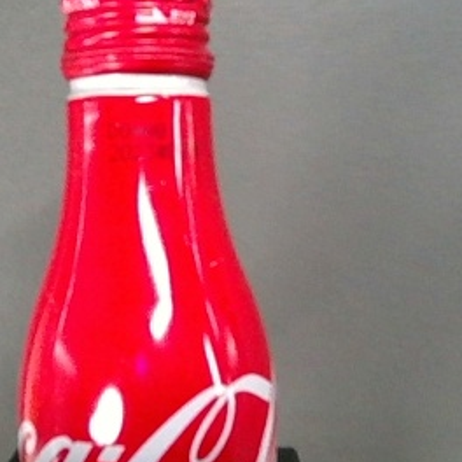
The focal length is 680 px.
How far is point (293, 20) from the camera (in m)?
0.248
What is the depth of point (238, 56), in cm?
24.8
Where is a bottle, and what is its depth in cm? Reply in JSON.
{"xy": [144, 392], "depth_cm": 10.7}
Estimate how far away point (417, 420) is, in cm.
27.3
